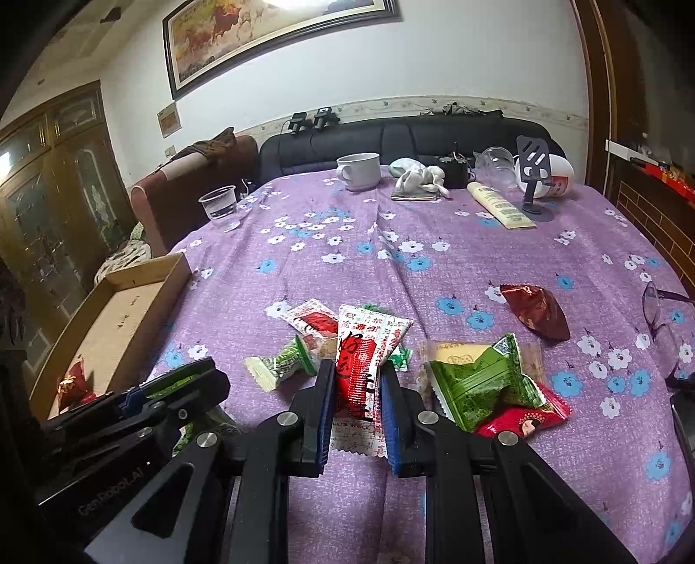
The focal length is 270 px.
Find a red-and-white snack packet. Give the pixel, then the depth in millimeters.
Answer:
(365,343), 118 millimeters

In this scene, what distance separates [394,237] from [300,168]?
1.362 meters

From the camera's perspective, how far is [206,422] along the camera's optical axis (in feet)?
0.399

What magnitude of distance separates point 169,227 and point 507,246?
1.458 m

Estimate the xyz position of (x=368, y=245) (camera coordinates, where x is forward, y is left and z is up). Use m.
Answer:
(0.315, -0.017, 0.063)

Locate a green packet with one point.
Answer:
[478,382]

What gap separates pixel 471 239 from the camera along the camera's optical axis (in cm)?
29.8

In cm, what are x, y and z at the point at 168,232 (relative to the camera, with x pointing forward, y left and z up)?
(111.9, 97.2, 34.5)

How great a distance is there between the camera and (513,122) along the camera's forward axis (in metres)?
1.039

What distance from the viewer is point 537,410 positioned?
0.119 m

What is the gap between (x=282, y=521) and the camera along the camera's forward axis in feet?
0.141

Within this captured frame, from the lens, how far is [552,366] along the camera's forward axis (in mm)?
154

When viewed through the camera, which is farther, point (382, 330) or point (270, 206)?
point (270, 206)

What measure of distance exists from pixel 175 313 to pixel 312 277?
177mm

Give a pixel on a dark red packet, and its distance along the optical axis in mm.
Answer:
(537, 310), 167 mm

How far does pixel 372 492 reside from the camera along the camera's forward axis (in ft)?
0.388

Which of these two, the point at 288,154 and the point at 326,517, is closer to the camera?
the point at 326,517

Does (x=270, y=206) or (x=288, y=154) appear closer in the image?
(x=270, y=206)

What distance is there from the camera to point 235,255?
342mm

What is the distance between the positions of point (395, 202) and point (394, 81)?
140.1 centimetres
